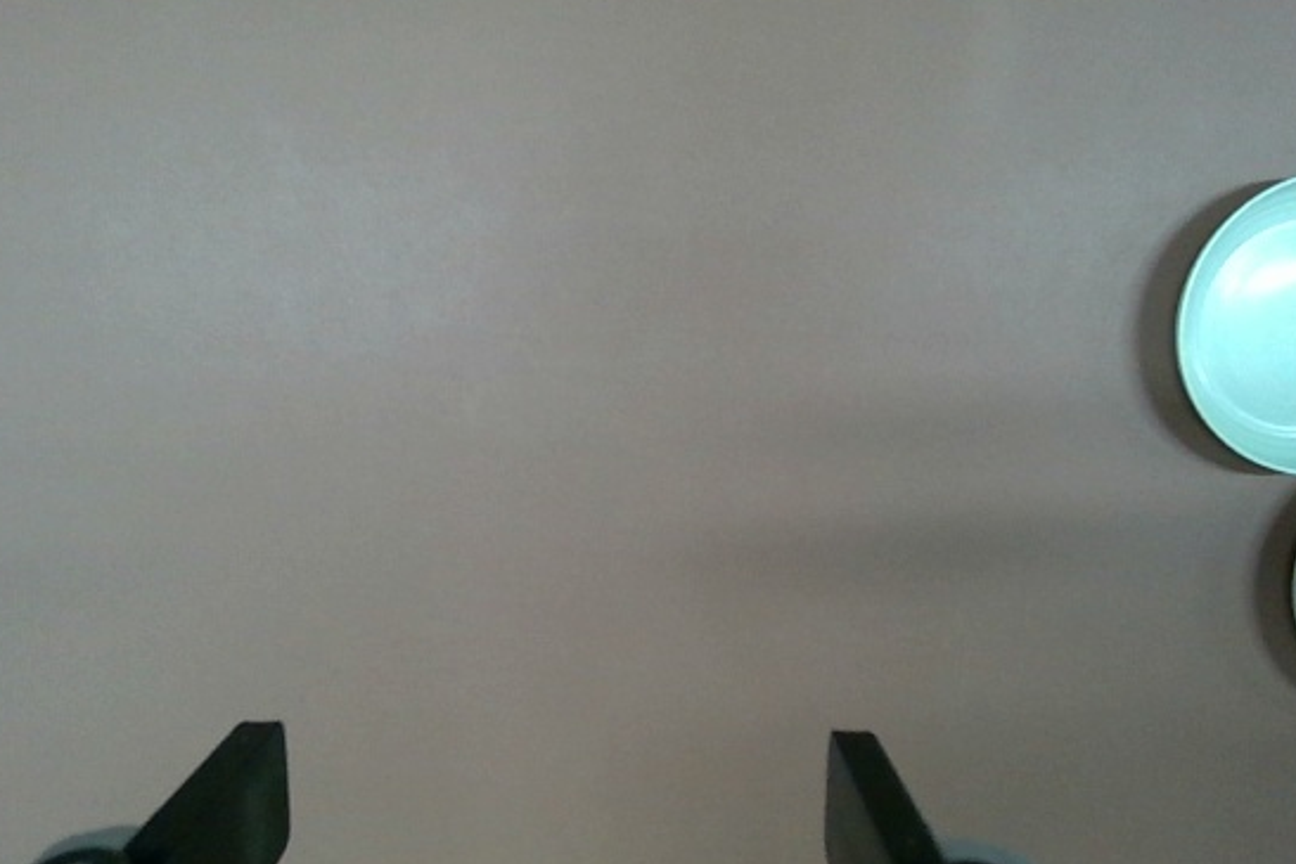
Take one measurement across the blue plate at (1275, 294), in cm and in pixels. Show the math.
Physical span ≈ 18.3 cm
Opposite edges: (1272, 188), (1272, 467)
Apparent span = 467 - 188 = 279 px
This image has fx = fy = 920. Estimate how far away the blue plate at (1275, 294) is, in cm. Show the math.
Distance from the camera = focal length * physical span / apparent span = 920 * 18.3 / 279 = 60.3 cm
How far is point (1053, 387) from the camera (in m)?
0.62
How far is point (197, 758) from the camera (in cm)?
64.8
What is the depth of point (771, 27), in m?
0.59
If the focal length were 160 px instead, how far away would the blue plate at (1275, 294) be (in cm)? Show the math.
Distance from the camera = focal length * physical span / apparent span = 160 * 18.3 / 279 = 10.5 cm
